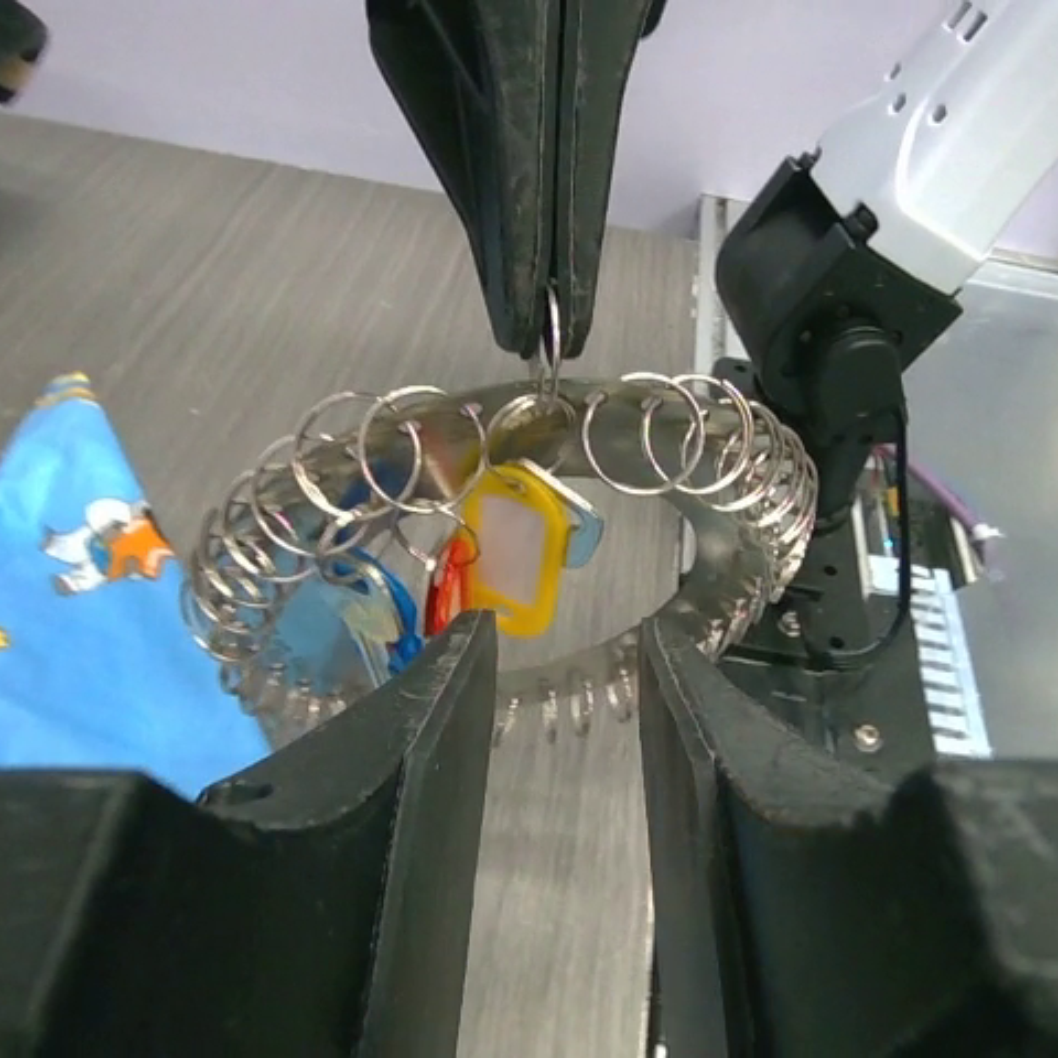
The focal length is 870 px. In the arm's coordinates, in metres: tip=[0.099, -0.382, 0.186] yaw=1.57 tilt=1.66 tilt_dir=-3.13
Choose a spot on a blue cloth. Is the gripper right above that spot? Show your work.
Blue cloth: at (29, 638)
Spot straight below the gripper: (515, 968)
Gap right in the image ≈ -0.176 m
Gap up in the image ≈ 0.090 m
Image right, in the arm's axes = (cos(yaw), sin(yaw)) = (cos(1.57), sin(1.57)) = (0.001, 1.000)
Image up, in the arm's axes = (-sin(yaw), cos(yaw)) = (-1.000, 0.001)
Move = gap right * image right + gap up * image up = -0.176 * (0.001, 1.000) + 0.090 * (-1.000, 0.001) = (-0.090, -0.176) m
Goal = tip + move = (0.099, -0.382) + (-0.090, -0.176) = (0.009, -0.558) m
Distance to move = sqrt((-0.090)^2 + (-0.176)^2) = 0.198 m
Lined up (within 0.02 m)? 0.198 >= 0.02, so no
